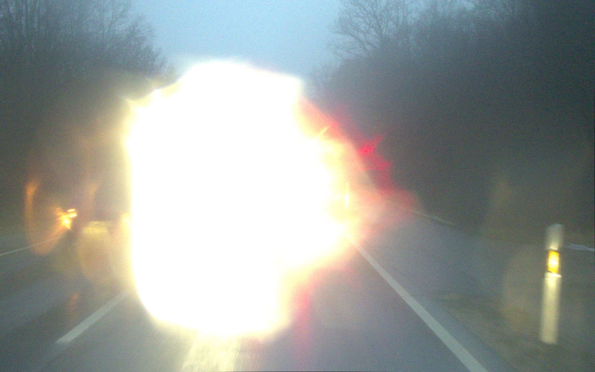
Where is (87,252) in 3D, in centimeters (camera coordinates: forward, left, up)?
(2187, 428, -143)

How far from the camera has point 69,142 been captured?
167ft

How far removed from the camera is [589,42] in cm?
3097

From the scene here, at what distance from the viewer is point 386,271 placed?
638 inches

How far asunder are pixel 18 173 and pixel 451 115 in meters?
24.1

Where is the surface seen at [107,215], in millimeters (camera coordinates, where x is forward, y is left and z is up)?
(21963, 3878, -689)

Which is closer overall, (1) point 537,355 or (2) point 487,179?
(1) point 537,355

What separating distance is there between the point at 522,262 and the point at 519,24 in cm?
2586

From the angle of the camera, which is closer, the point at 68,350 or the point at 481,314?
the point at 68,350

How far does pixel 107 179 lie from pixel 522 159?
13889mm

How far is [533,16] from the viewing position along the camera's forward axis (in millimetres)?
33548

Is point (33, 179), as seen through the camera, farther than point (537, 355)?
Yes

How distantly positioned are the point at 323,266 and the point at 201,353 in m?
15.6

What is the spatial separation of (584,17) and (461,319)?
21180 millimetres

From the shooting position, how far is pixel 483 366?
816cm

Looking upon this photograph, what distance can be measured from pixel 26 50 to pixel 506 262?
4118 cm

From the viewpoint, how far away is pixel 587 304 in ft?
30.4

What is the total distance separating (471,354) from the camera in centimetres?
869

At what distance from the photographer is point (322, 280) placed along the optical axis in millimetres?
24293

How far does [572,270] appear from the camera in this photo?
30.7 feet

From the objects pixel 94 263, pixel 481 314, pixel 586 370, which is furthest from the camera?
pixel 94 263

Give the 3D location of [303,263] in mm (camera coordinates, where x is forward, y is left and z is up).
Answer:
(24489, -174, -1850)

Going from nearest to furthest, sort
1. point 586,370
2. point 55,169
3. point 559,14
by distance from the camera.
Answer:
1. point 586,370
2. point 559,14
3. point 55,169
